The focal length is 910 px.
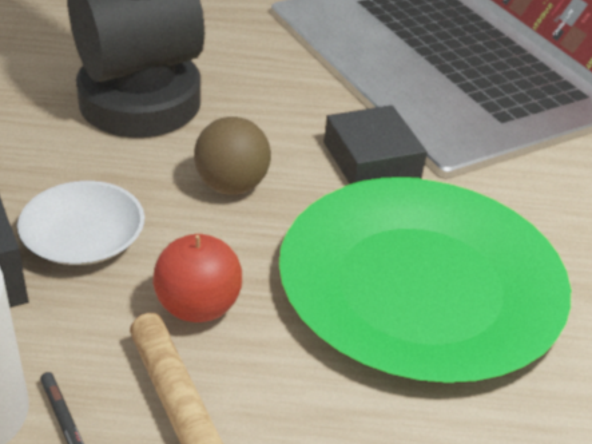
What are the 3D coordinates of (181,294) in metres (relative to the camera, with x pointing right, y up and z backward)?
(-0.081, -0.051, -0.638)

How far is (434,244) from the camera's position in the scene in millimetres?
754

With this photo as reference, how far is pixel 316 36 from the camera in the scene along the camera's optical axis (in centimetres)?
98.3

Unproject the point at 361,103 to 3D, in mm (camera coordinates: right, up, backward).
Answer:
(65, 118, -912)

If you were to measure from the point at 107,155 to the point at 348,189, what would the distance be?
0.22 metres

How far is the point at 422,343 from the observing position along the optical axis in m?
0.67

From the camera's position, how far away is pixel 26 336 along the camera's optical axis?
2.147 feet

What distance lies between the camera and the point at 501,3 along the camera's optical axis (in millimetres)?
1040

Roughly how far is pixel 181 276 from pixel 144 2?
276mm

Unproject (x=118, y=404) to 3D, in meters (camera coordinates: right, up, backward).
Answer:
(-0.121, -0.125, -0.614)

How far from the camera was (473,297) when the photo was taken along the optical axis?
71.0 cm

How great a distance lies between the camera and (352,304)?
2.282 feet

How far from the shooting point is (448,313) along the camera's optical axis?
0.69 metres

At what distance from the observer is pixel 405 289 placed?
0.71 meters

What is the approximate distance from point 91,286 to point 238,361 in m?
0.14
